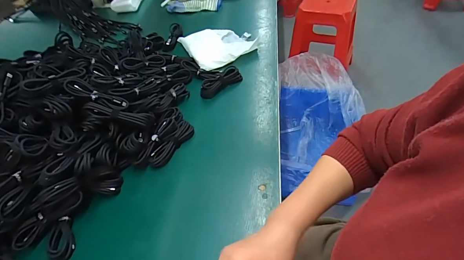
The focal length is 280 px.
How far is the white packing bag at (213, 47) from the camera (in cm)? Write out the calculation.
Edge pixels: (193, 59), (258, 37)
Real size ≈ 18.7 cm
Size in the image = √((258 - 193)² + (59 - 37)²) = 69 px
Distance from the camera = focal length · real size / size in the image = 280 · 18.7 / 69 = 75.9 cm
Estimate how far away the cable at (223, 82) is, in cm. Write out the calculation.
Edge pixels: (200, 94), (239, 71)
Real size ≈ 10.3 cm
Size in the image = √((239 - 200)² + (94 - 71)²) = 45 px
Distance from the camera = focal length · real size / size in the image = 280 · 10.3 / 45 = 64.1 cm
